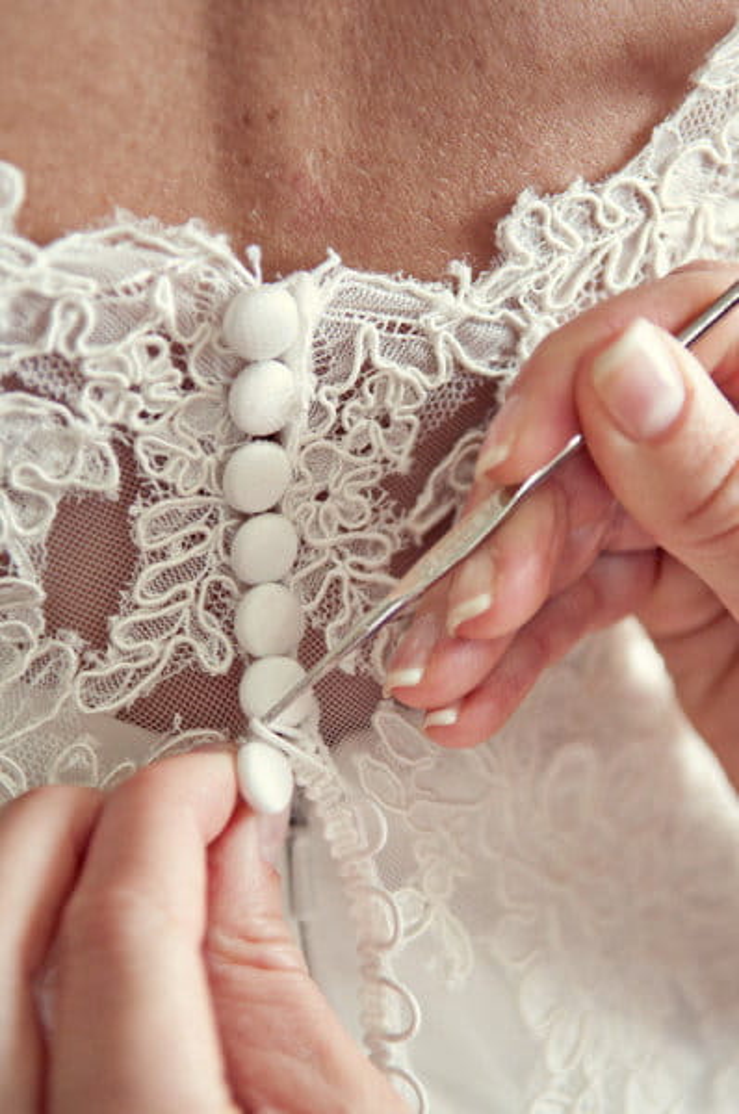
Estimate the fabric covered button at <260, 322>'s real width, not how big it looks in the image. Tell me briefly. Best guess: 12 mm.
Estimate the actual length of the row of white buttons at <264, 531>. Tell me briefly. Around 80 mm long.
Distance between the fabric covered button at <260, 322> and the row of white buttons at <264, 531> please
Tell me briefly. My estimate is 33 mm.
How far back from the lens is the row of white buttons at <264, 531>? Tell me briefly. It's roughly 242 mm from the lens.
